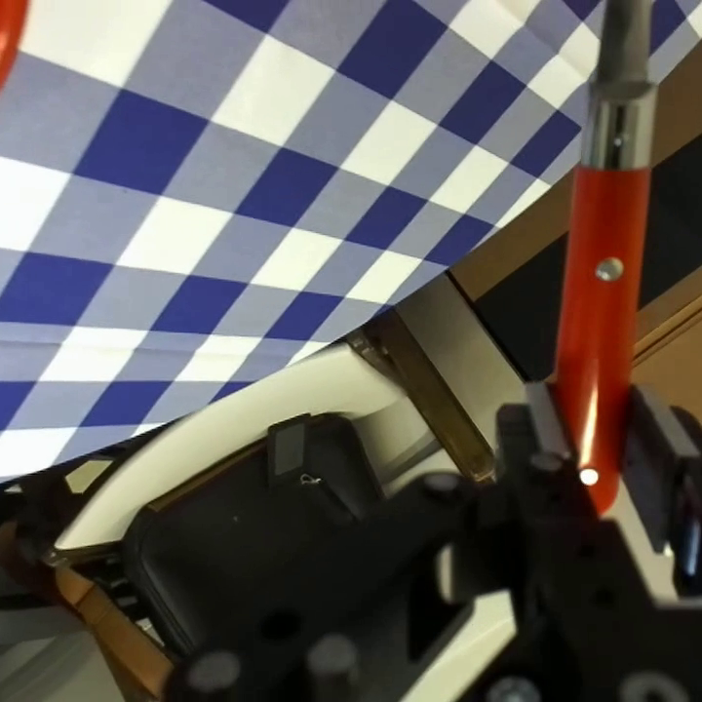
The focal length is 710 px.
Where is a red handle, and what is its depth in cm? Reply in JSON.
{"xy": [609, 191], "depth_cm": 14.3}
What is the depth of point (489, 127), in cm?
40.2
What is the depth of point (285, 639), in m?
0.086
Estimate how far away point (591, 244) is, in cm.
14.7
